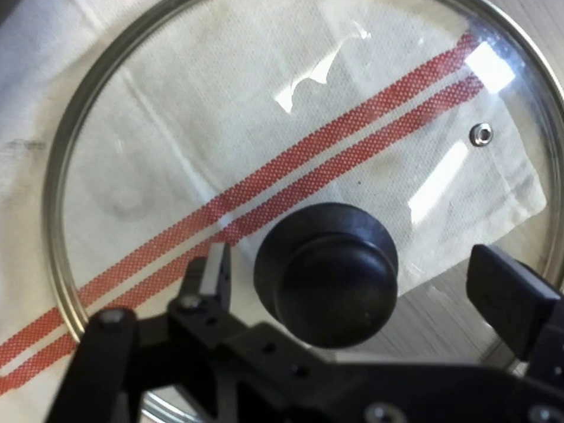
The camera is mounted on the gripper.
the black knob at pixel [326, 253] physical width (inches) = 2.4
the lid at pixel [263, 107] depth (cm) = 19.5
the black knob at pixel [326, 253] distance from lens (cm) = 17.1
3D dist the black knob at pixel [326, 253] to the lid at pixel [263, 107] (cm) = 7.2
